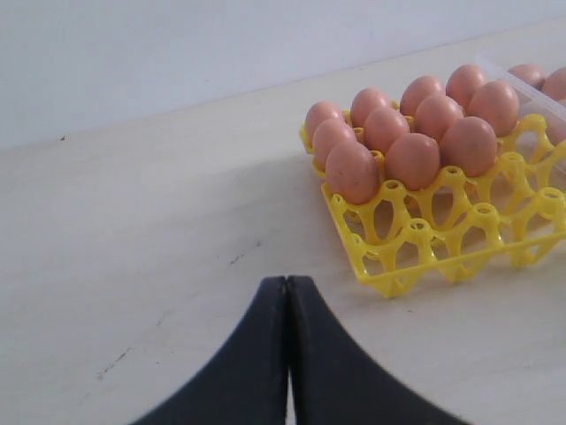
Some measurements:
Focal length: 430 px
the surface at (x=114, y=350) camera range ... 322 millimetres
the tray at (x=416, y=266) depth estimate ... 295 millimetres
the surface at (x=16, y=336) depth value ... 352 millimetres
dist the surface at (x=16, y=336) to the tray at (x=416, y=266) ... 315 millimetres
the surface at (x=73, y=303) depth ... 369 millimetres
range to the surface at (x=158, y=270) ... 383 millimetres
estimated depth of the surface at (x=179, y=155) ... 547 millimetres
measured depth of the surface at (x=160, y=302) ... 352 millimetres
